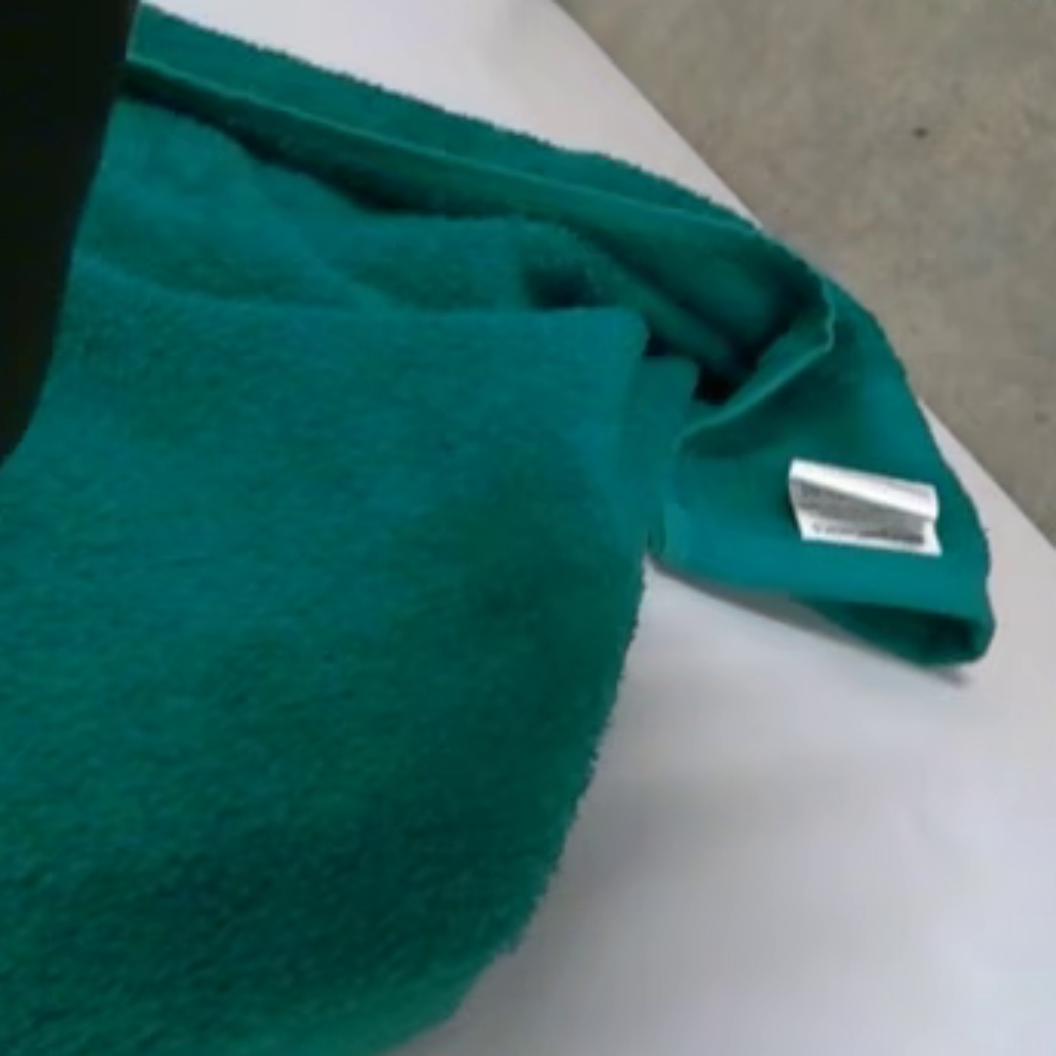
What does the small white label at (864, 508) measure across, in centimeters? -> Just about 2.2 cm.
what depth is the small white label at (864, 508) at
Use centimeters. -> Around 36.2 cm.
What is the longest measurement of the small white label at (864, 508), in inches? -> About 1.8 in, I think.
